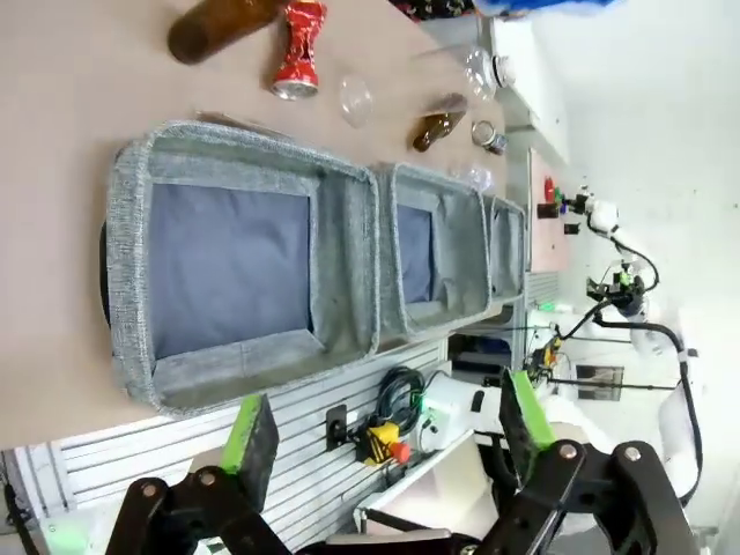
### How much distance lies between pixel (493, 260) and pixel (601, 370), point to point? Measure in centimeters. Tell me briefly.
A string stretched from pixel (493, 260) to pixel (601, 370) would measure 266.8cm.

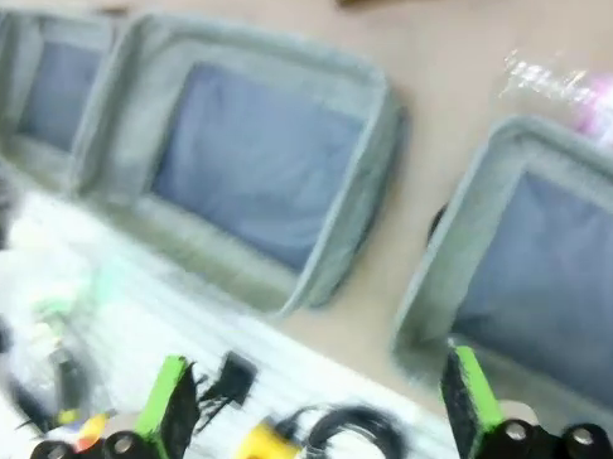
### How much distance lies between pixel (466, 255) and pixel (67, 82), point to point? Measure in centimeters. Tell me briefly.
A string stretched from pixel (466, 255) to pixel (67, 82) would measure 56.5cm.

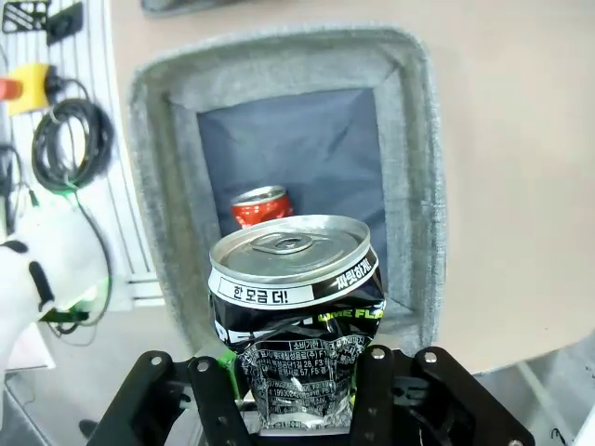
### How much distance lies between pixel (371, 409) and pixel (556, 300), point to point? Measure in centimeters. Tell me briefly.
A string stretched from pixel (371, 409) to pixel (556, 300) would measure 41.4cm.

